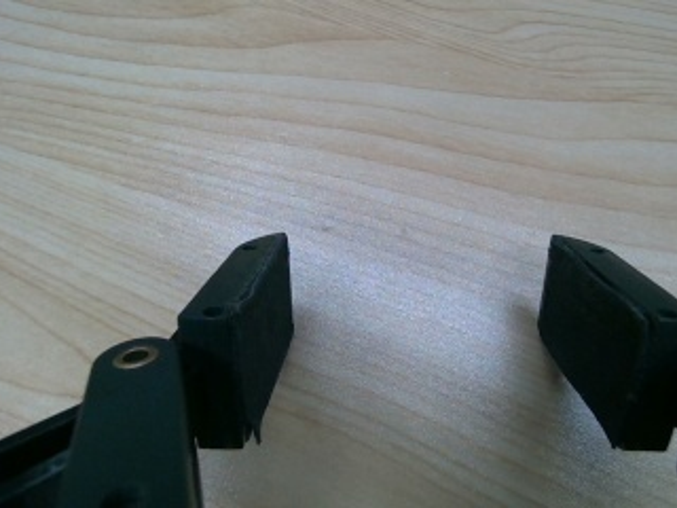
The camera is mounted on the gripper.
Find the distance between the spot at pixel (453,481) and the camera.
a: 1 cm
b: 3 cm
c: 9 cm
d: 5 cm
c
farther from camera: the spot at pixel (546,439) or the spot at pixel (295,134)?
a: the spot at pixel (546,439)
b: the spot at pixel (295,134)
b
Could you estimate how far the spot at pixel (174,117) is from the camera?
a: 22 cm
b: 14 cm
b
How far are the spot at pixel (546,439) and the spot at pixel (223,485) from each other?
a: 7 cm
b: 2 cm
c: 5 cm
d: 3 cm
a
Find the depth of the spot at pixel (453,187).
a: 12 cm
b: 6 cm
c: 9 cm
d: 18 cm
a
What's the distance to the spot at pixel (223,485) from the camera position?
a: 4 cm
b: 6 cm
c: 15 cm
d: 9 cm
d
